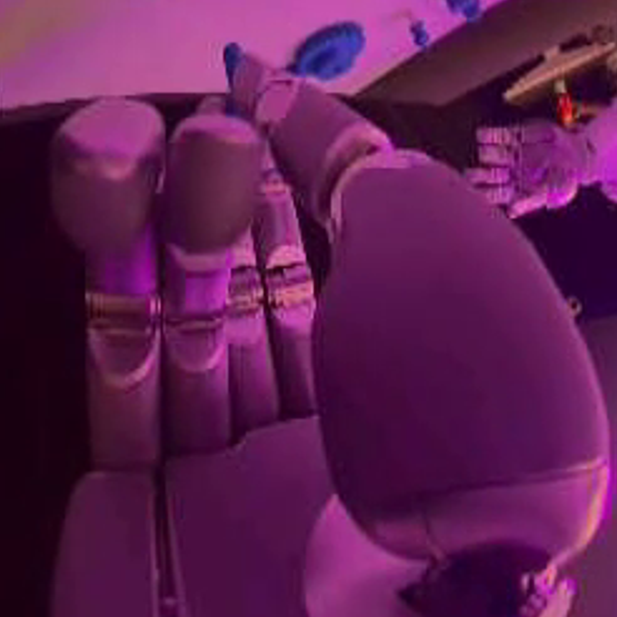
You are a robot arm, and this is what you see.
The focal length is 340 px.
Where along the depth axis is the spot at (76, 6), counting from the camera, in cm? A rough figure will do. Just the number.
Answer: 11
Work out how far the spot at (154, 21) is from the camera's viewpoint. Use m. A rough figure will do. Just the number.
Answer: 0.14
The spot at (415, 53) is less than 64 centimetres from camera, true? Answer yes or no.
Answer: Yes.
